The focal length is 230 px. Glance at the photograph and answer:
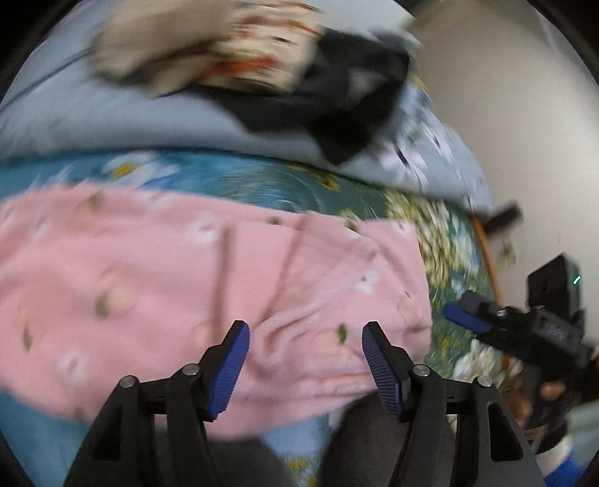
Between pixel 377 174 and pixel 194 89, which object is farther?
pixel 377 174

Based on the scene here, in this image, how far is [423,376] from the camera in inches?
2.63

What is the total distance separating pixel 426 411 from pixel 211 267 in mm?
192

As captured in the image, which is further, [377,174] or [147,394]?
[377,174]

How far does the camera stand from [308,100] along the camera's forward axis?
9.77 inches

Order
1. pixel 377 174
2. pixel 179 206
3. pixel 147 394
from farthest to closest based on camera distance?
pixel 377 174
pixel 179 206
pixel 147 394

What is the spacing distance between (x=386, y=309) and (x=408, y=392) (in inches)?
6.74

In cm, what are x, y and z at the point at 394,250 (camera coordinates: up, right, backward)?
(0.7, 10.7, -25.5)

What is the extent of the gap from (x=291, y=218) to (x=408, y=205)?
1.012ft

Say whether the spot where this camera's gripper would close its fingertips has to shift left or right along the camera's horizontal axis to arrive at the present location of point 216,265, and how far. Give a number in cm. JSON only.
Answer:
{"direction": "left", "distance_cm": 7.8}

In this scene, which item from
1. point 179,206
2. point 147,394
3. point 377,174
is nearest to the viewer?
point 147,394

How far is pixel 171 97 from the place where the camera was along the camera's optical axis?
0.207m

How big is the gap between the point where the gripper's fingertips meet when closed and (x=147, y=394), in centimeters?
9.3

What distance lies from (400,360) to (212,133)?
11.77 inches

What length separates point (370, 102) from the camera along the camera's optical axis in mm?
246

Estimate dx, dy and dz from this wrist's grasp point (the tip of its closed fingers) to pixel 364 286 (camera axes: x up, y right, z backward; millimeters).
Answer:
(4, 65, -101)

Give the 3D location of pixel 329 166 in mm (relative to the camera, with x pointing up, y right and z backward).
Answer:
(136, 41, -326)

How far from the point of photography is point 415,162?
0.394 metres

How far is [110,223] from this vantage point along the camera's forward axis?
0.154m

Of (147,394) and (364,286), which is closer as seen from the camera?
(147,394)

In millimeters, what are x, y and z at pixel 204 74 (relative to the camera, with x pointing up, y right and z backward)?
(245, -132, -215)

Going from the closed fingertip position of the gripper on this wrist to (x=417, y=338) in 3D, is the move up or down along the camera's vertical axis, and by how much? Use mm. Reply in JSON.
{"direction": "down", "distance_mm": 62}

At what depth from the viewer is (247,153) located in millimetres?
284

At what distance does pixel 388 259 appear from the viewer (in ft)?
0.830

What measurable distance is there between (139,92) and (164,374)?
327 millimetres

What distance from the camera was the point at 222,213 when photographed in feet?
0.715

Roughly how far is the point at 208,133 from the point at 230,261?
0.174m
